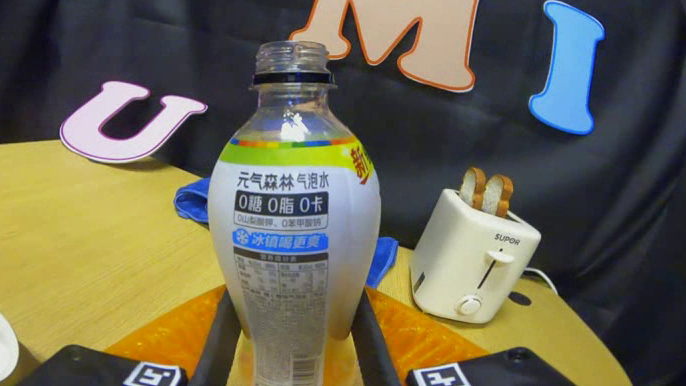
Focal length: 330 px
Say which is more distant from the camera: the cream toaster located at <474, 254> or the spot at <111, 274>. Answer: the cream toaster located at <474, 254>
closer to camera: the spot at <329, 62> or the spot at <172, 239>? Answer: the spot at <172, 239>
is the spot at <444, 279> closer than 21 centimeters to the camera Answer: no
How far off is the spot at <267, 101> from whoever took this picture? Answer: 10.1 centimeters
Is the spot at <450, 234> more distant from the camera than 20 centimeters? Answer: yes
What's the z-distance of the spot at <123, 131> from the camera? Answer: 68.3 centimeters
Report the point-to-point distance between the spot at <450, 234> and the cream toaster located at <474, 254>. Answer: 4.5 centimeters
